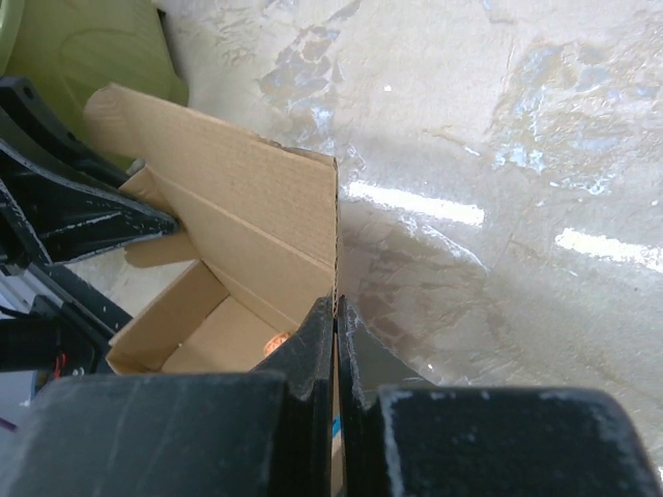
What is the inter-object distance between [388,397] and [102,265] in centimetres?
55.2

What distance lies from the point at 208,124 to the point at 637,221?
0.209 m

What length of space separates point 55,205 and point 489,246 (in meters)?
0.259

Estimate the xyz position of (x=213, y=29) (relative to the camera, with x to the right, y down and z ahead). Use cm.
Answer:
(-13.6, -24.3, 43.5)

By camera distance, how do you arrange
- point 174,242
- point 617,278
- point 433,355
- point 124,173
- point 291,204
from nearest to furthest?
point 291,204, point 617,278, point 433,355, point 124,173, point 174,242

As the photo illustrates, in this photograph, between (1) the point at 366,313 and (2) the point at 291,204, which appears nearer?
(2) the point at 291,204

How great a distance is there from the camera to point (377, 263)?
28.1 cm

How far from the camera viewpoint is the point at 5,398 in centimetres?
57.9

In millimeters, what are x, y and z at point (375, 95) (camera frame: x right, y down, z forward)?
(26, -118, 301)

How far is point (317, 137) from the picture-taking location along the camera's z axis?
328mm

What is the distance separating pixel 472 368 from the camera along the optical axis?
23.5 centimetres

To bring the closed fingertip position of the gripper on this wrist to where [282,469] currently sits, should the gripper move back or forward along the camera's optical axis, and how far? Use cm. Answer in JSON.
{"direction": "back", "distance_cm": 10.9}

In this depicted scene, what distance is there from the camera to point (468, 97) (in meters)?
0.260

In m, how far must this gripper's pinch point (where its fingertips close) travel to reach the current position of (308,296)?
0.057

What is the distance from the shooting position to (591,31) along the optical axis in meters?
0.224

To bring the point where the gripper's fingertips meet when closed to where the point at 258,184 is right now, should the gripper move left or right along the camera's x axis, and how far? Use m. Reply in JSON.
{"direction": "left", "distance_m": 0.033}

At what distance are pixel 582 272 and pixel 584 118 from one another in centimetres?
8.5

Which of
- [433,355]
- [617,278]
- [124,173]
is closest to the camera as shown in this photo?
[617,278]

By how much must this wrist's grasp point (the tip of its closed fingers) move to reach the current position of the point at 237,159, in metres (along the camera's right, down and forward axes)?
(-0.042, -0.058, 0.022)

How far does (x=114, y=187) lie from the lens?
0.254 m

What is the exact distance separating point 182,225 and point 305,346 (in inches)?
8.73

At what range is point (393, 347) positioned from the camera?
26.5cm

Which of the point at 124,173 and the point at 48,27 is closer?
the point at 124,173

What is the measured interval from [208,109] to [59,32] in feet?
0.438

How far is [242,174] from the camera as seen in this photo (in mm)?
175

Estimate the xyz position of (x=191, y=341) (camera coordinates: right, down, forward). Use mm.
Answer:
(-125, 73, 342)

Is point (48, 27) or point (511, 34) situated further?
point (48, 27)
